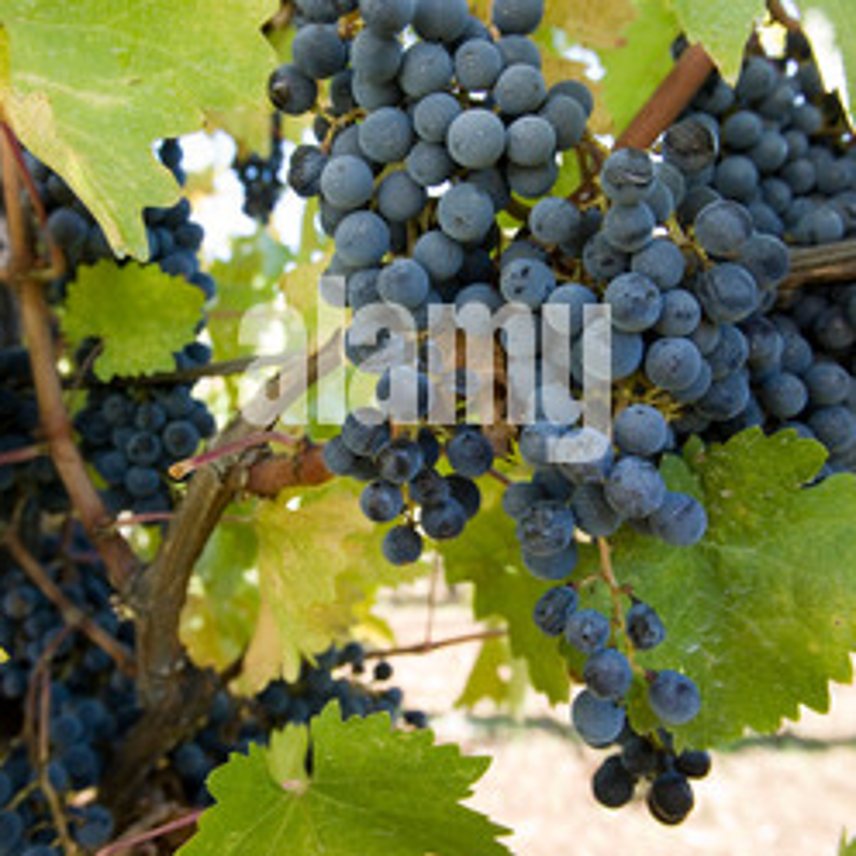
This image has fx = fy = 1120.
Operator: In three-dimensional space, how far apart are the green foliage at (343, 816) and the grape bunch at (602, 305)? Use centimetres.
Robot: About 14.1 centimeters, straight-line.
Operator: Depth-wise, which is further back, the grape bunch at (602, 305) or the green foliage at (343, 816)?
Robot: The green foliage, it's more distant.
